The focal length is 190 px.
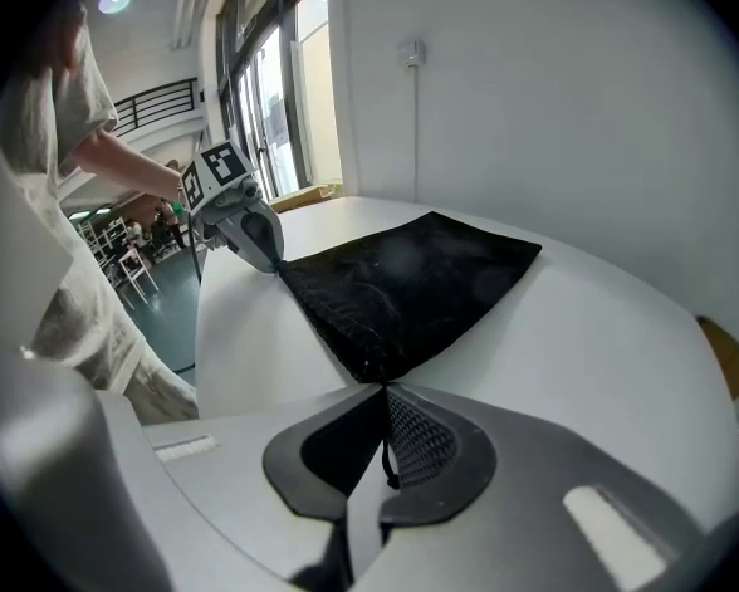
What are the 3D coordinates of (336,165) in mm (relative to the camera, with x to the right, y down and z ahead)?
(-267, -988, 1245)

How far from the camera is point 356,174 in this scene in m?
0.768

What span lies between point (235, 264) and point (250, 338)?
24.4 cm

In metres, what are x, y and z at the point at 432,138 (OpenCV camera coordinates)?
(0.195, -0.503, 0.469)

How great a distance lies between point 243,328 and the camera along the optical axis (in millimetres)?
199

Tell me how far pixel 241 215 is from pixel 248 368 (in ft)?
0.684

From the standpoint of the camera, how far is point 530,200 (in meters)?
0.373

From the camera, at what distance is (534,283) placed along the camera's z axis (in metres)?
0.199

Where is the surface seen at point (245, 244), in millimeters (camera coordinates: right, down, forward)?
(-172, -70, 232)

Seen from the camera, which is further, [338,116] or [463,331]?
[338,116]

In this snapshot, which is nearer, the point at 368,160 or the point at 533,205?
the point at 533,205

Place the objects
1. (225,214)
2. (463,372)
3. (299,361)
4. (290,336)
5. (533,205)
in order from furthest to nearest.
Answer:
(533,205) > (225,214) > (290,336) > (299,361) > (463,372)

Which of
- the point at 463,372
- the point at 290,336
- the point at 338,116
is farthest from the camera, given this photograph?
the point at 338,116

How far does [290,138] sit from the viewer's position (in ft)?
4.419

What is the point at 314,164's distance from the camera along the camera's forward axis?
1427mm

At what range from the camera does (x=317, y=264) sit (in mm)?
279

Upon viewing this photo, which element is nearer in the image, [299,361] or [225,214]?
[299,361]

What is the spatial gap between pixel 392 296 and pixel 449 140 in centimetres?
57.4

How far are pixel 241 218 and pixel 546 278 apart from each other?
444 millimetres

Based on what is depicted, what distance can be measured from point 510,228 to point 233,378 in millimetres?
550

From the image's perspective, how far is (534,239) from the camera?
29.9cm

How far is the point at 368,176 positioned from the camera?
2.417 ft

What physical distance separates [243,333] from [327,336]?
0.108 meters
